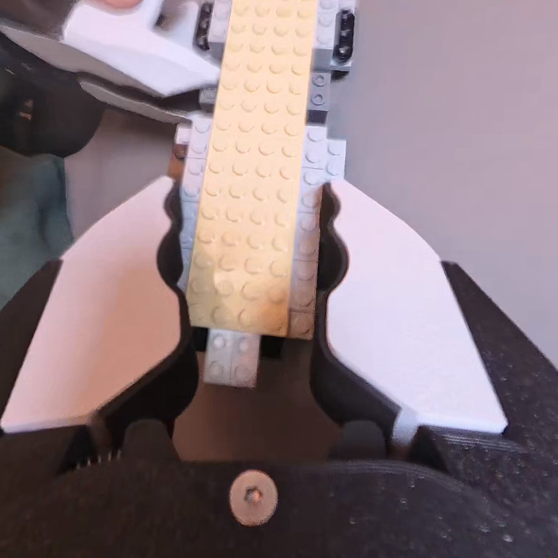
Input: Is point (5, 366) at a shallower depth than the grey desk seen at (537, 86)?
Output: yep
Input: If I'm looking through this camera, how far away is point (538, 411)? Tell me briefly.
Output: Depth: 7.0 centimetres.
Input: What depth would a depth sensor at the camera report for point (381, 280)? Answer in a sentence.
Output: Point (381, 280) sits about 9.0 centimetres away.
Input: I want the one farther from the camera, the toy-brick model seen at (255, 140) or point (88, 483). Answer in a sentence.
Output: My answer is the toy-brick model seen at (255, 140).
